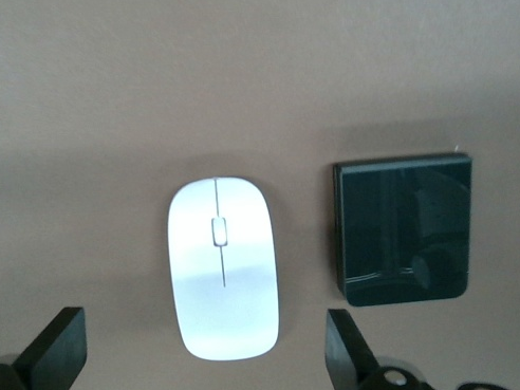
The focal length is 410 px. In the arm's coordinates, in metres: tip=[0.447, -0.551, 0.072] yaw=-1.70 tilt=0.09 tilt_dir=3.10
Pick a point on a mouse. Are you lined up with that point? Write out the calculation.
Mouse: at (221, 268)
Going straight down, the gripper lands at: (211, 274)
Offset right in the picture ≈ 0.006 m
Offset up in the picture ≈ 0.004 m
Picture right, in the arm's axes = (cos(yaw), sin(yaw)) = (cos(-1.70), sin(-1.70)) = (-0.129, -0.992)
Picture up, in the arm's axes = (-sin(yaw), cos(yaw)) = (0.992, -0.129)
Move = offset right × picture right + offset up × picture up = 0.006 × (-0.129, -0.992) + 0.004 × (0.992, -0.129) = (0.003, -0.006) m
Target = tip + move = (0.447, -0.551) + (0.003, -0.006) = (0.450, -0.557) m
Length of the move = √(0.003² + (-0.006)²) = 0.007 m
Lined up (within 0.02 m)? 0.007 < 0.02, so yes
